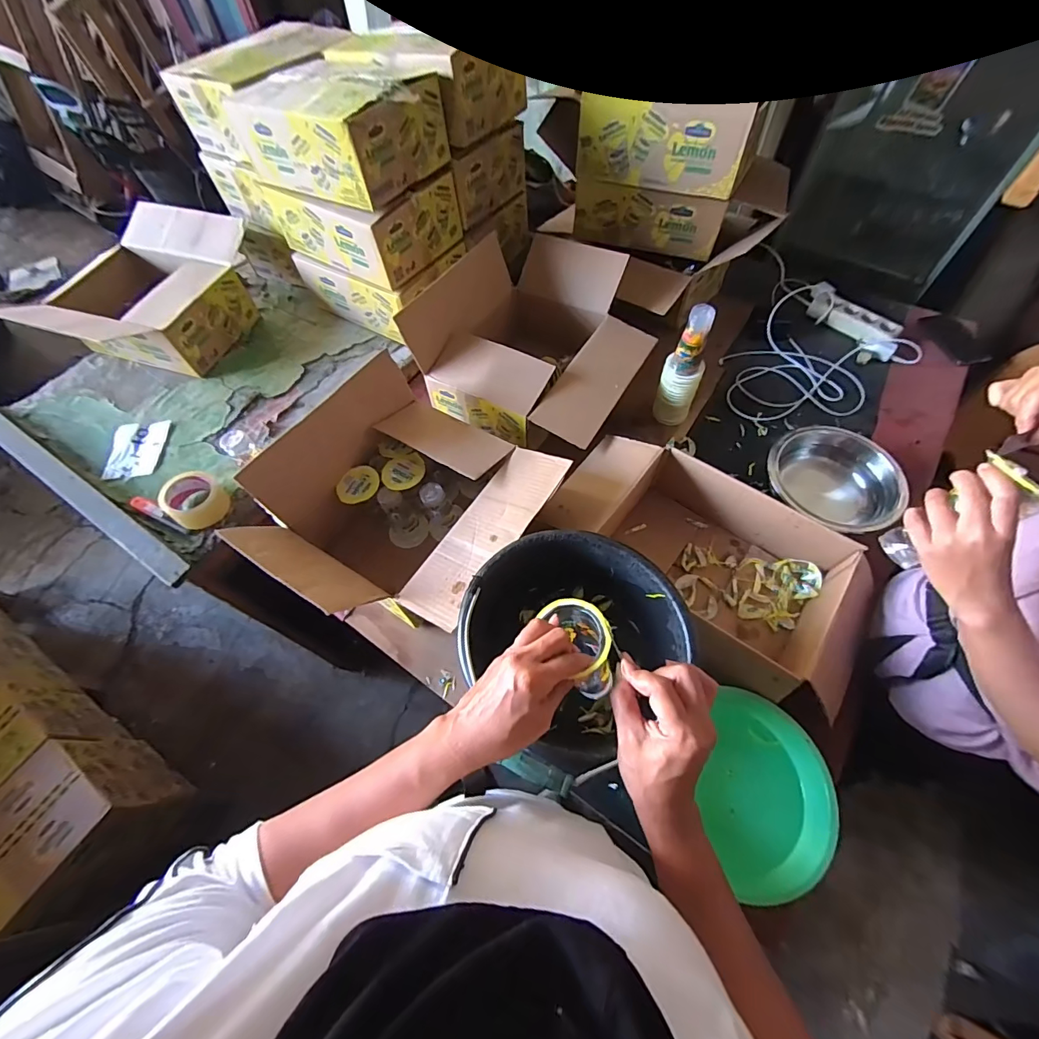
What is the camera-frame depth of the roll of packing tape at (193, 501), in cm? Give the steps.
Opposite edges: (157, 501), (231, 501)
Real size across the line of sight ≈ 14.1 cm
Size in the image = 231 − 157 = 74 px
Focal length ≈ 440 px
Distance = focal length × real size ÷ size in the image = 440 × 14.1 ÷ 74 = 83.8 cm
